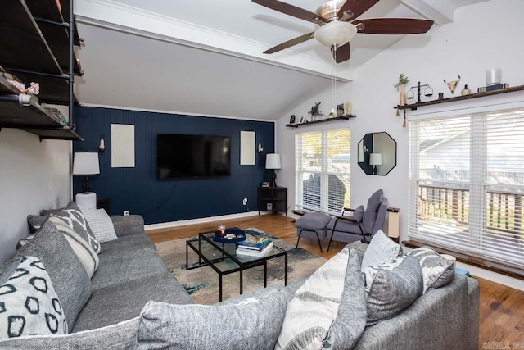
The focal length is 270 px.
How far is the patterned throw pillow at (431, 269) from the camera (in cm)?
141.5
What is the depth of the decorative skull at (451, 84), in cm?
325.4
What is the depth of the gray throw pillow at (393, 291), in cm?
113.5
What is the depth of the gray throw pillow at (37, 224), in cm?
209.0
